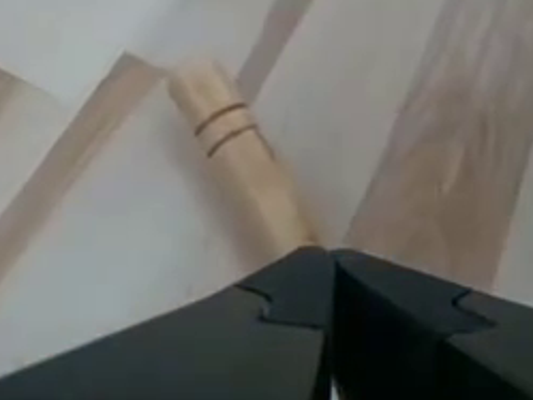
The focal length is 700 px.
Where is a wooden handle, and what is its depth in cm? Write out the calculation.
Pixel: (204, 93)
Edges: (219, 173), (269, 144)
Size in the image = √((269 − 219)² + (173 − 144)²) = 58 px
Physical size ≈ 1.6 cm
Depth = focal length × physical size / size in the image = 700 × 1.6 / 58 = 19.3 cm
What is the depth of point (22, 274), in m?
0.18
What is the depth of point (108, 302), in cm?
18.2
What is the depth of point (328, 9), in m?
0.25
